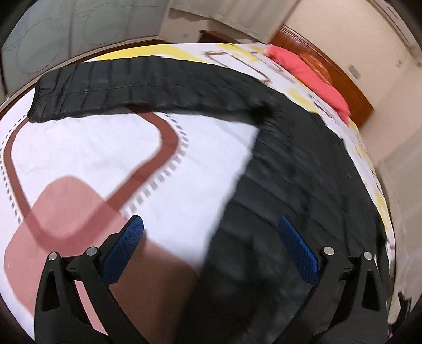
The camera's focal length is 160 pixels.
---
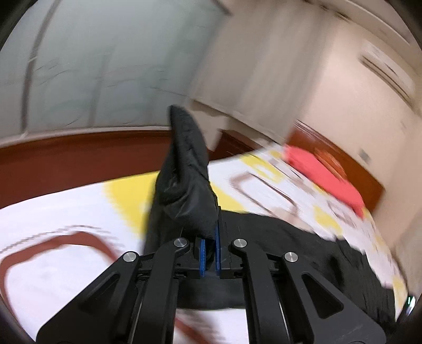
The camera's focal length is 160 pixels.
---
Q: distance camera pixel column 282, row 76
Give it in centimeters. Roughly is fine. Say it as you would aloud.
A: One hundred thirty-eight centimetres.
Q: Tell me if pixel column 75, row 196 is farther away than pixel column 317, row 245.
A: No.
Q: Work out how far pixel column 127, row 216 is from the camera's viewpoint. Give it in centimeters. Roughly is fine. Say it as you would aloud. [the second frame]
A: Twenty-two centimetres.
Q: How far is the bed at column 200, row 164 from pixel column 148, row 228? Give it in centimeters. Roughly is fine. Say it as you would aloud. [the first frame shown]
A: Nine centimetres.
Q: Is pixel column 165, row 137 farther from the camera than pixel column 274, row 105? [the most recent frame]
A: Yes.
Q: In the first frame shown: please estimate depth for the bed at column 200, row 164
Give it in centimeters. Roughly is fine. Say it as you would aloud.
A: Nineteen centimetres.
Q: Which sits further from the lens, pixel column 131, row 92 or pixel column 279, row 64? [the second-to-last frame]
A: Pixel column 279, row 64.
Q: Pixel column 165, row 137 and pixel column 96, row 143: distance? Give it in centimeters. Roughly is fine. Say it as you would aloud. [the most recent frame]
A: Ninety-six centimetres.
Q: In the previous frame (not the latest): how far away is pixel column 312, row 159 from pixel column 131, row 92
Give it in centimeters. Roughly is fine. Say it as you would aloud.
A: Thirty-one centimetres.
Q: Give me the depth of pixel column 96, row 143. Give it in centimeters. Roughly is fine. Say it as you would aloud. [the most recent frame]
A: One hundred twenty-nine centimetres.
